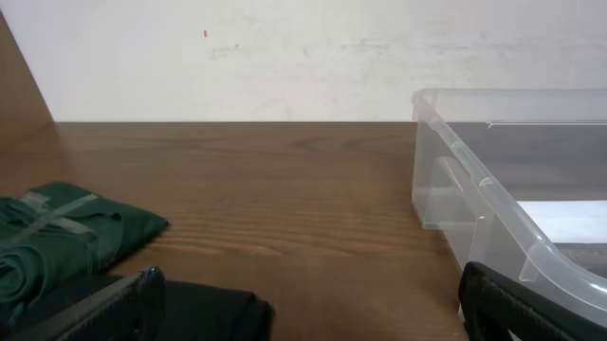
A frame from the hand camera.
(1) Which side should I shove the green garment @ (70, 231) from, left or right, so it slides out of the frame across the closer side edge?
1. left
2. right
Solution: 2
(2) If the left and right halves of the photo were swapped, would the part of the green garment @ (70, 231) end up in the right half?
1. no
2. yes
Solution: 2
